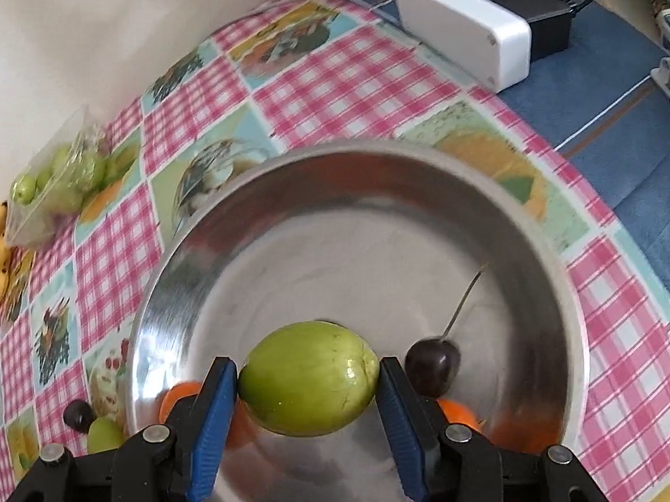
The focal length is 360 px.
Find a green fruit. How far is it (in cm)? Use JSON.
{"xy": [309, 377], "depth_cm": 10.3}
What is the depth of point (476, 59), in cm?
17.8
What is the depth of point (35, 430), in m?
0.286
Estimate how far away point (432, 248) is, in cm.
17.0
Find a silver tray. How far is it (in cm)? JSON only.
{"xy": [367, 236], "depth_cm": 19.0}
